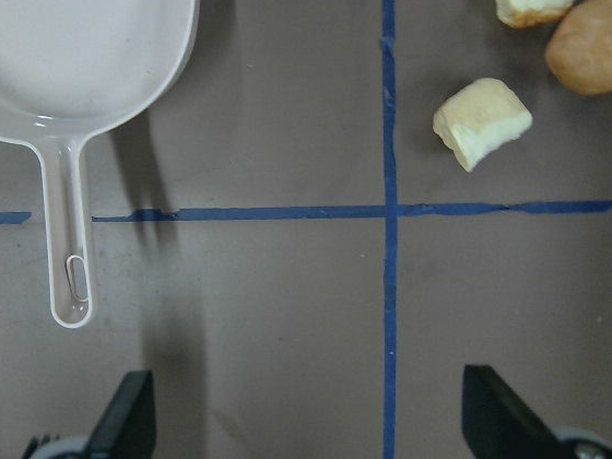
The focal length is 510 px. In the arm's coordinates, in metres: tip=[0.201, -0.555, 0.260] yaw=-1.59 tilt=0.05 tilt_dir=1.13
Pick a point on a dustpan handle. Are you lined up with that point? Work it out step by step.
Dustpan handle: at (71, 275)
Going straight down, the gripper lands at: (297, 237)
Gap right in the image ≈ -0.156 m
Gap up in the image ≈ -0.011 m
Image right, in the arm's axes = (cos(yaw), sin(yaw)) = (cos(-1.59), sin(-1.59)) = (-0.019, -1.000)
Image up, in the arm's axes = (-sin(yaw), cos(yaw)) = (1.000, -0.019)
Move = gap right * image right + gap up * image up = -0.156 * (-0.019, -1.000) + (-0.011) * (1.000, -0.019) = (-0.008, 0.156) m
New position = tip + move = (0.201, -0.555) + (-0.008, 0.156) = (0.193, -0.399) m
Length of the move = sqrt((-0.008)^2 + 0.156^2) = 0.156 m
Lined up (within 0.02 m)? 0.156 >= 0.02, so no
